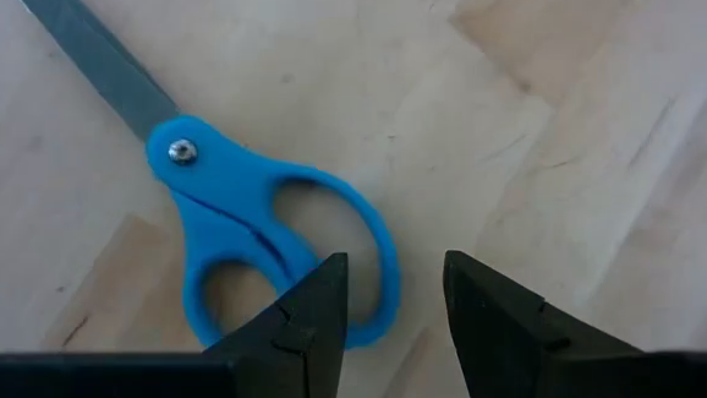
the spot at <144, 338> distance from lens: 4.0 inches
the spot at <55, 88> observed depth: 3.7 inches
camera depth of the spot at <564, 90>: 4.8 inches
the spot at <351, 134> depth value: 4.3 inches
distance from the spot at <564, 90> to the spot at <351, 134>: 2.7 inches
